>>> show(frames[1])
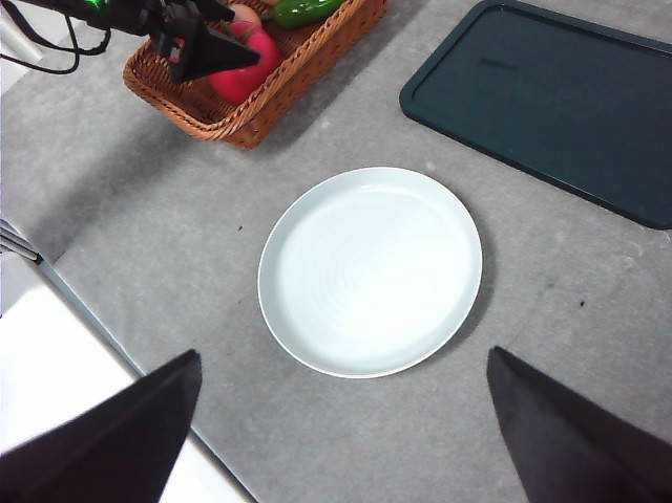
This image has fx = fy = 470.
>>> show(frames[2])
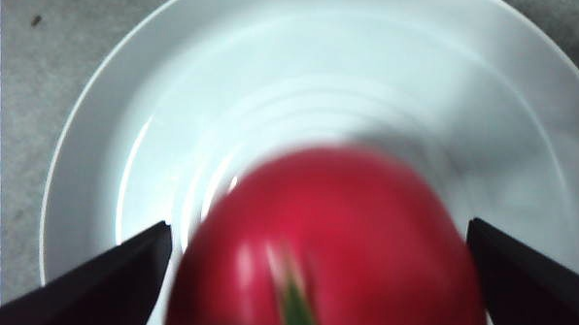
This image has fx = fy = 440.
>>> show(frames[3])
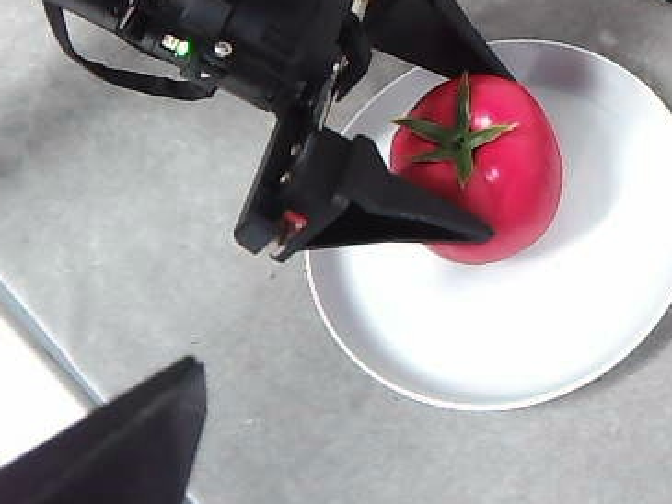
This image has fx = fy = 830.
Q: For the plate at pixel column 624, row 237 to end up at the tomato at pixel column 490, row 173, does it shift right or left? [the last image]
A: left
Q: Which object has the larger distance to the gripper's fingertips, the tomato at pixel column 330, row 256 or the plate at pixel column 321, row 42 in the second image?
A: the plate
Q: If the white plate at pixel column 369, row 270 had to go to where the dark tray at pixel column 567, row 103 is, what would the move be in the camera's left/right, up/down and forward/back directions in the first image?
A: 17.0 cm right; 14.3 cm up; 1.5 cm forward
